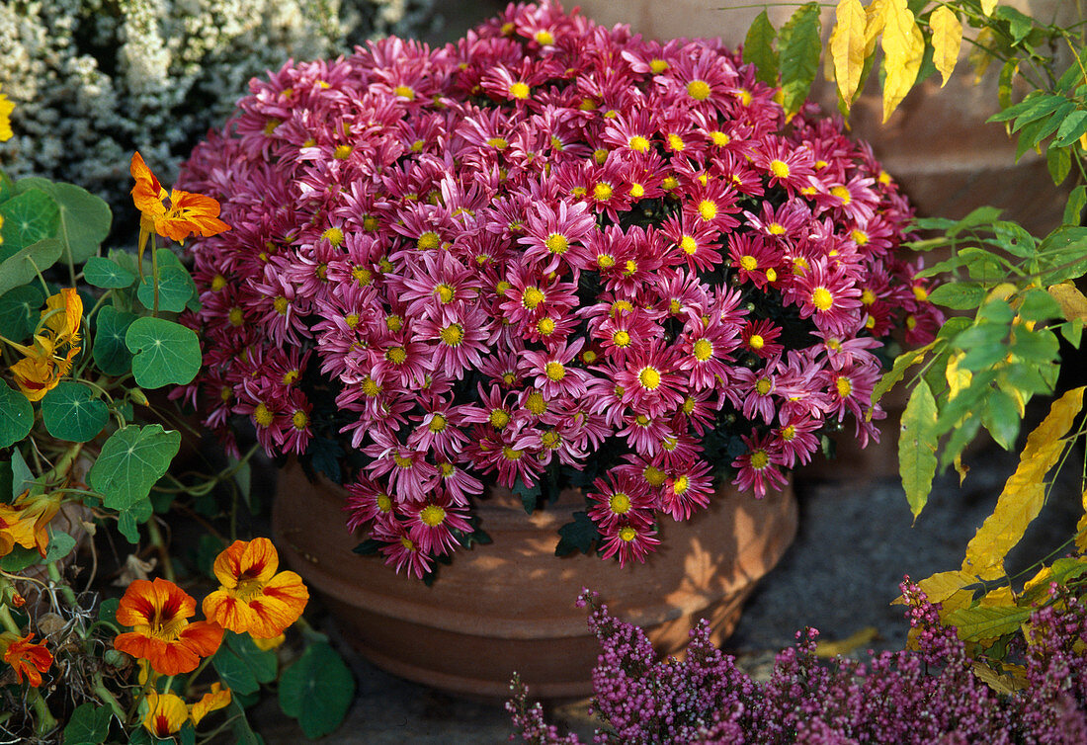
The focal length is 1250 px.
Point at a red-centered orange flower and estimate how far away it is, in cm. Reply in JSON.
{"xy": [164, 627], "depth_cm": 67.6}
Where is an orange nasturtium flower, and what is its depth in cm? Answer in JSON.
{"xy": [50, 346], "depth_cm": 66.3}
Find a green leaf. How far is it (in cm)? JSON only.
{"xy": [917, 447], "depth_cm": 61.7}
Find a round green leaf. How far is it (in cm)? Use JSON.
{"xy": [162, 353], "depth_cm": 69.4}
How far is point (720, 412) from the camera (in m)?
0.74
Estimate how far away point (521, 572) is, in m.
0.76
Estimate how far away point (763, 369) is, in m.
0.71
